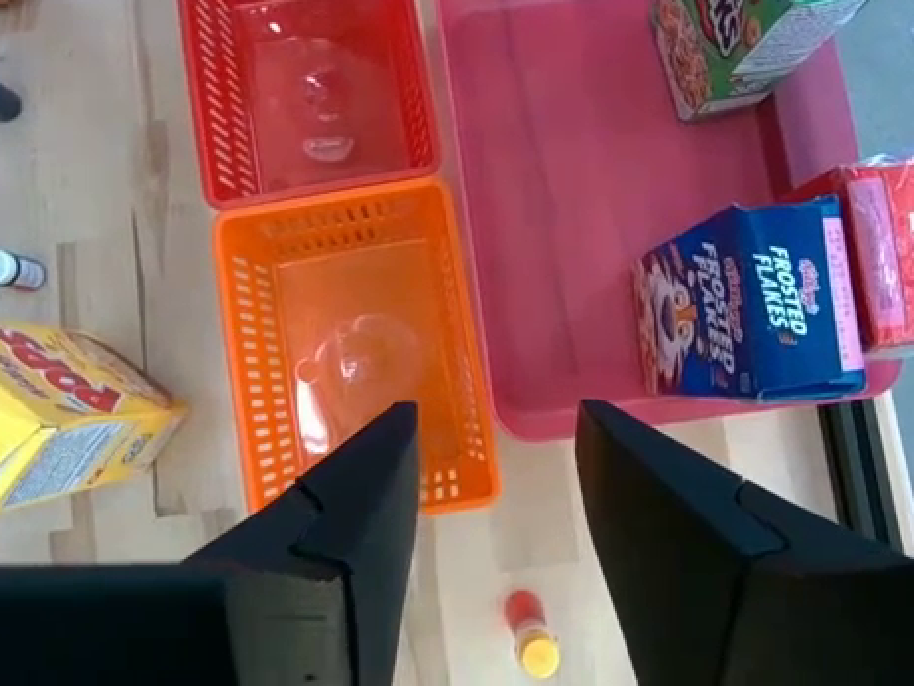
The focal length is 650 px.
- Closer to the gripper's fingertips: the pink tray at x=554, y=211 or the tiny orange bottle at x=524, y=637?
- The tiny orange bottle
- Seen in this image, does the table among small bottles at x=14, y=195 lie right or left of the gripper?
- Left
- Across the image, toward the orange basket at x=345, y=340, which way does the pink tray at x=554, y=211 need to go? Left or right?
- Left
